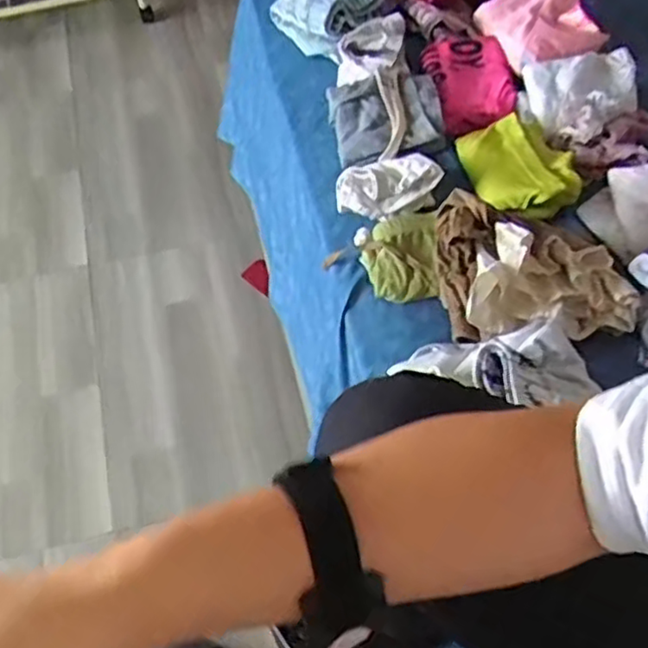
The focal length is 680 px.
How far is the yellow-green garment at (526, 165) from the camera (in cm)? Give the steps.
Opposite edges: (497, 120), (546, 219)
True size ≈ 13.3 cm
Size in pixels = √((546 − 497)² + (219 − 120)²) = 110 px
Depth = focal length × true size ÷ size in pixels = 680 × 13.3 ÷ 110 = 82.2 cm
